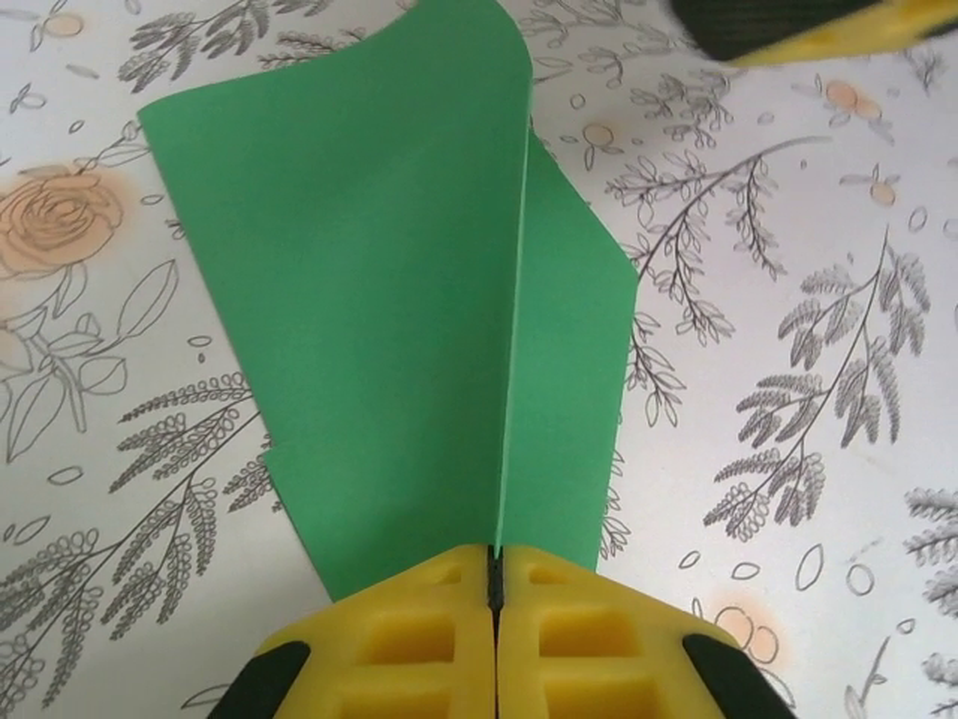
fingertips to the sheet @ (776,202), forward component along the approach axis only? Roughly is fine. Tell me briefly. Looks like 0.10 metres.
How should the TCP move, along its own three axes, to reach the green paper @ (430,373)? Roughly is fine. Reply in plain English. Should be 0.01 metres to the left, 0.01 metres up and 0.04 metres forward.
What's the horizontal offset of the sheet @ (776,202) from the tool tip in this view? Roughly is fine. Tell me briefly. Maybe 0.08 metres to the right.
